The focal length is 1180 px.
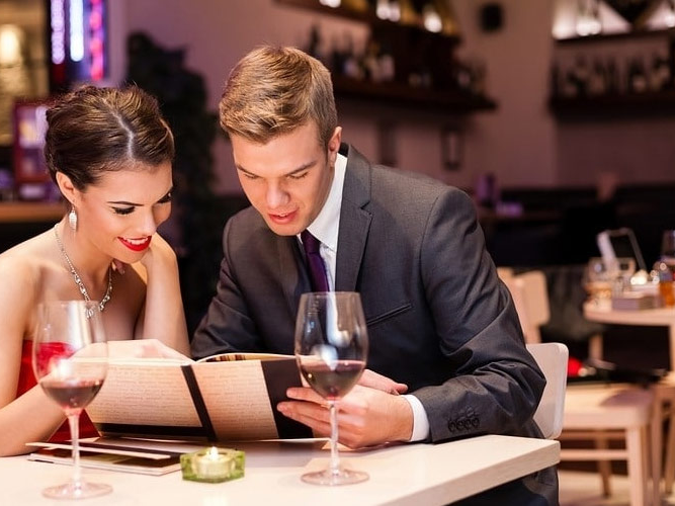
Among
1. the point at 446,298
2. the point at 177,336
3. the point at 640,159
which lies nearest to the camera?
the point at 446,298

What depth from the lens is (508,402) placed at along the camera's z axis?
1.98 metres

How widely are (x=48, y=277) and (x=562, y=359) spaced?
3.43 feet

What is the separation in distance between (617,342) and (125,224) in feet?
21.5

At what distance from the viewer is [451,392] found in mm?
1925

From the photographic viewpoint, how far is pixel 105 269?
2537 mm

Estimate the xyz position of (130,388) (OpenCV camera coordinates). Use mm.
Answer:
(-315, 205, 1792)

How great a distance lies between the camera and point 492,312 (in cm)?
210

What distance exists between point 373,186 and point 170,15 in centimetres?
684

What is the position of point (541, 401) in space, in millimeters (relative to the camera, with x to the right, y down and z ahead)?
(409, 297, 2369)

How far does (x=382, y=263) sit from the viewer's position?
2198 millimetres

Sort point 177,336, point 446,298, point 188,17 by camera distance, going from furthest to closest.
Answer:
point 188,17
point 177,336
point 446,298

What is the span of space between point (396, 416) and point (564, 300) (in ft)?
16.6

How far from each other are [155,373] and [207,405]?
98mm

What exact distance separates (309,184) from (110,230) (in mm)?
426

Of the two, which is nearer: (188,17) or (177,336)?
(177,336)

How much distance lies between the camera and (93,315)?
5.28 feet

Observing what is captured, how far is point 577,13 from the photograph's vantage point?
42.6 feet

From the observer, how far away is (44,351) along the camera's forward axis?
1.55 metres

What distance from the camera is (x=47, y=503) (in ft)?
4.95

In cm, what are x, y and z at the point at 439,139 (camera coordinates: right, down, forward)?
(105, -118, 1220)

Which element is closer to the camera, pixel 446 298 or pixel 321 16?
pixel 446 298

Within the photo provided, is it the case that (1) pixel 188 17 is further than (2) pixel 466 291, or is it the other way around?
(1) pixel 188 17
